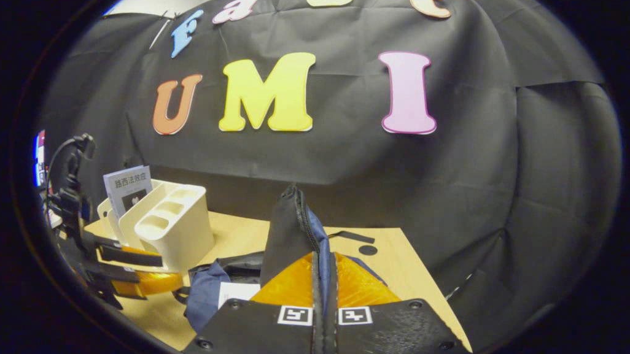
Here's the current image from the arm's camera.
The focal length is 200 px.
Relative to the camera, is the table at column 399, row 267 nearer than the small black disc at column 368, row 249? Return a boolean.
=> True
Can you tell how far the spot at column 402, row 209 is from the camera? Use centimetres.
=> 61.9 centimetres
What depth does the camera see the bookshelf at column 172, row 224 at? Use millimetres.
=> 332 millimetres
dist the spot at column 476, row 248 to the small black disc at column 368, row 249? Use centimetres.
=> 47.0 centimetres
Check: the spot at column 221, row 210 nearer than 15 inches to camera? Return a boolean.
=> False
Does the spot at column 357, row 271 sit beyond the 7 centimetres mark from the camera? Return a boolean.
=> True
